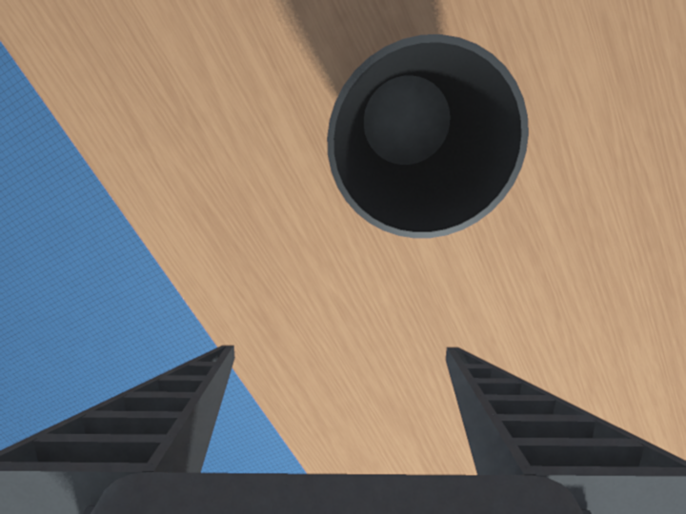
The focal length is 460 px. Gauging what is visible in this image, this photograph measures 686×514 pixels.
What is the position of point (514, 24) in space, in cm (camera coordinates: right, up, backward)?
(10.3, 14.0, -27.4)

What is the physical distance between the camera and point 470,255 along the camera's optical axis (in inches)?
13.02

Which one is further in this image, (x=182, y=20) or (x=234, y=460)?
(x=234, y=460)

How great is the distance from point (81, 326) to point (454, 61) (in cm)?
117.8

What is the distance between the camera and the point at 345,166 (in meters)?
0.22

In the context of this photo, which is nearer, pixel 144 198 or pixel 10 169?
pixel 144 198

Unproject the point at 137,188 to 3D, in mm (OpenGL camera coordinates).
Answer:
(-146, 48, -323)

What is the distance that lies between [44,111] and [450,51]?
3.302ft

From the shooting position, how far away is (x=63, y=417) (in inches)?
48.65

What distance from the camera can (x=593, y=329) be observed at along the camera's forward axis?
0.35 m

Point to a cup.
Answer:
(428,136)

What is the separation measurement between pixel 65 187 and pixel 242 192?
2.833 ft

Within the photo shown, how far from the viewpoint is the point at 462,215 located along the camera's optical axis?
0.22 meters

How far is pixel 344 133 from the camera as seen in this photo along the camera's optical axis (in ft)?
0.74

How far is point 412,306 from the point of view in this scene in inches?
13.71

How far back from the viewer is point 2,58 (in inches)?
35.29

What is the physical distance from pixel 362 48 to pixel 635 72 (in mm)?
169

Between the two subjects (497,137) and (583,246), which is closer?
(497,137)
